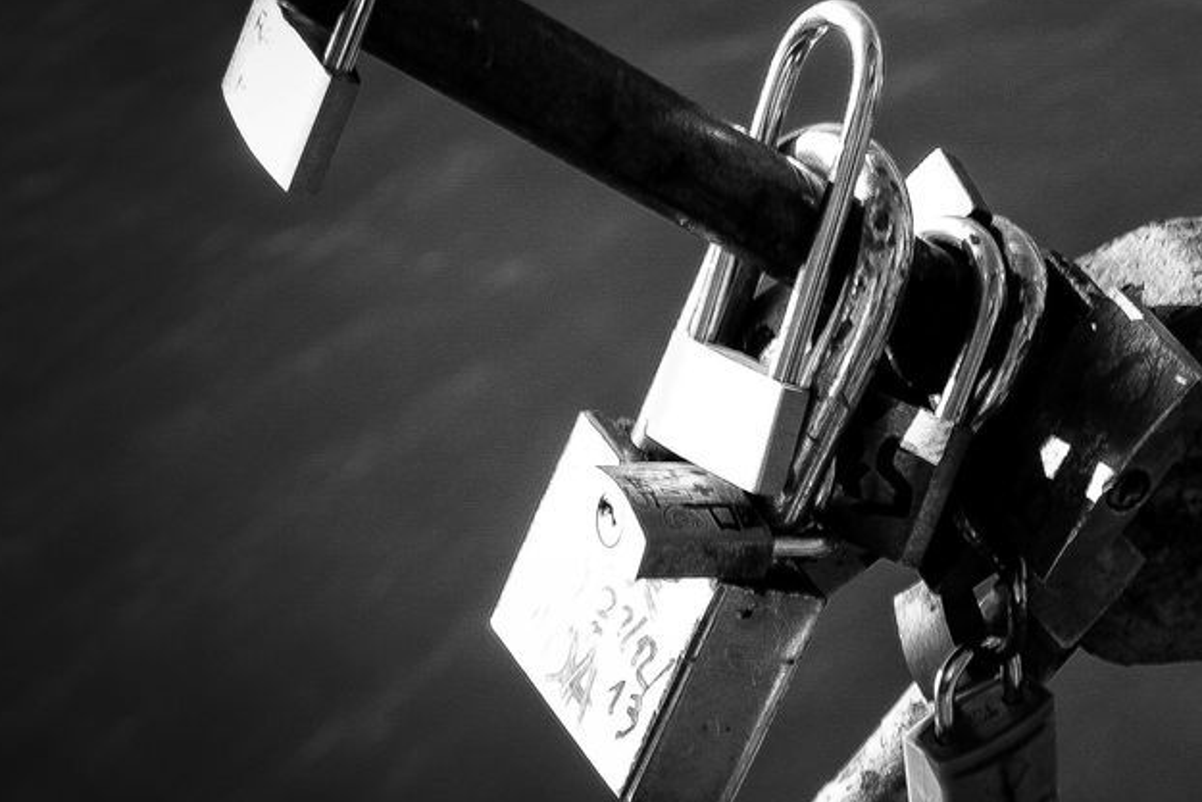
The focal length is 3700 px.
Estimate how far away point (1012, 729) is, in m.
0.517
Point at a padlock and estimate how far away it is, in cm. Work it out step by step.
Pixel: (689, 635)
Opposite edges: (589, 756), (901, 181)
Span in pixels = √((901 − 589)² + (756 − 181)²) = 654 px
Real span ≈ 9.0 cm
Depth = focal length × real span / span in pixels = 3700 × 9.0 / 654 = 50.9 cm
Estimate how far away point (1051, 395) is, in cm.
49.8
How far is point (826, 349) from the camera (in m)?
0.479
